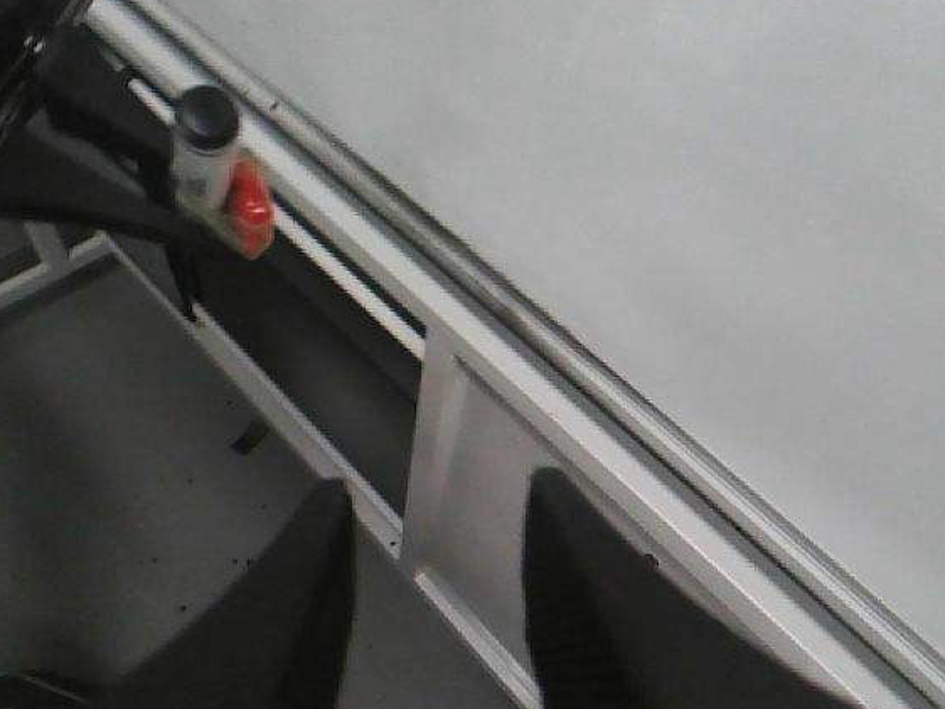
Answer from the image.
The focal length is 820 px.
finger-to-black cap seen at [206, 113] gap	14 cm
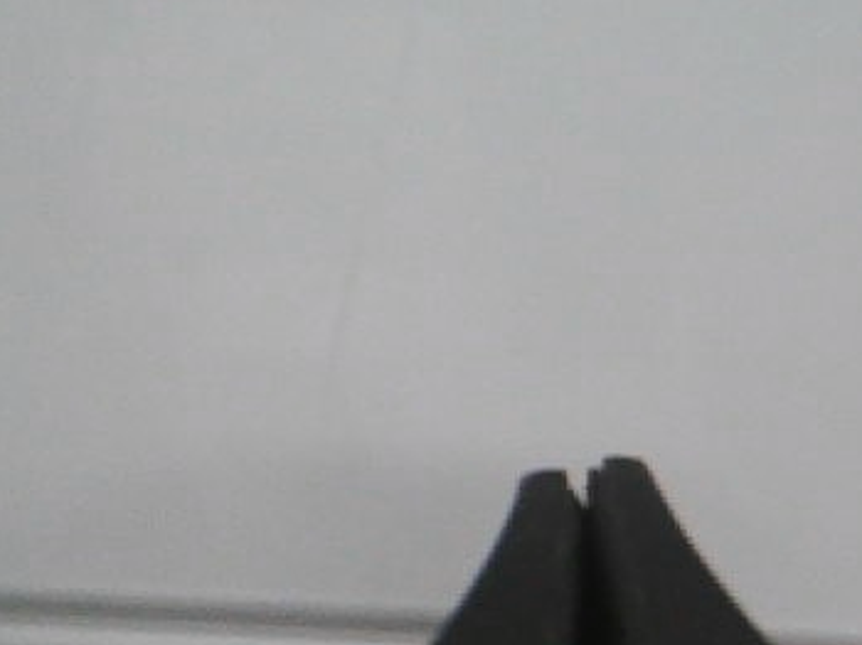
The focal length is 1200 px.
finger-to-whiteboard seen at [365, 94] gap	13 cm
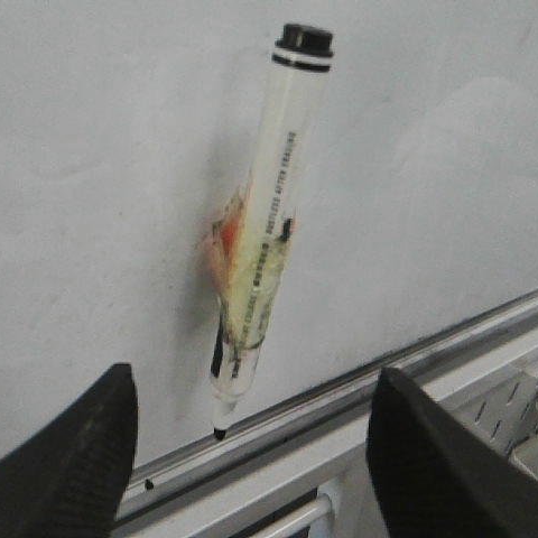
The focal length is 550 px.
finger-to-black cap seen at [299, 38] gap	8 cm
